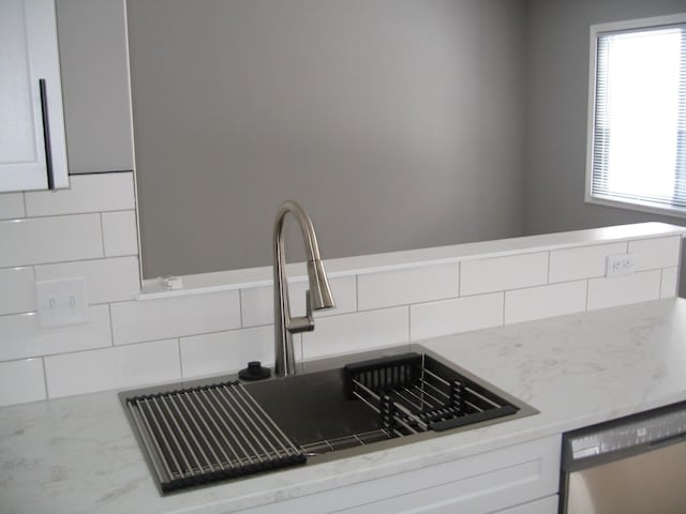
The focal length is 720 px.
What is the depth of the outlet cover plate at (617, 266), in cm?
223.1
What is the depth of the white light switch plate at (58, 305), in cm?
158.7
